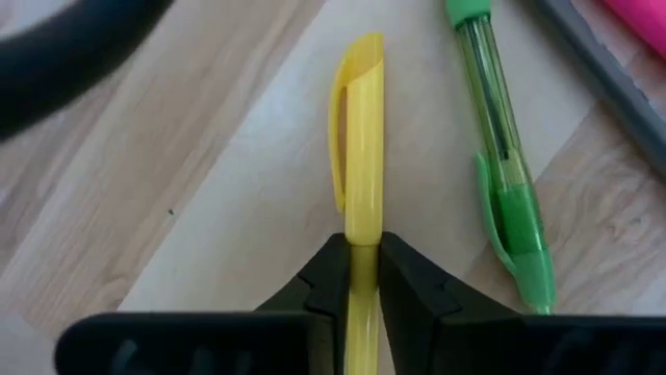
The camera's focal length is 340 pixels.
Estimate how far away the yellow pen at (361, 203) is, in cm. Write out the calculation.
Actual span: about 1.4 cm
Endpoints: (336, 203), (382, 203)
Span in pixels = 382 - 336 = 46 px
Distance from the camera = focal length * actual span / span in pixels = 340 * 1.4 / 46 = 10.3 cm
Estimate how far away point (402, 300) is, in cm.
7.9
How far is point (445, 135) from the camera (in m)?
0.098
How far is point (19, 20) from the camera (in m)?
0.115
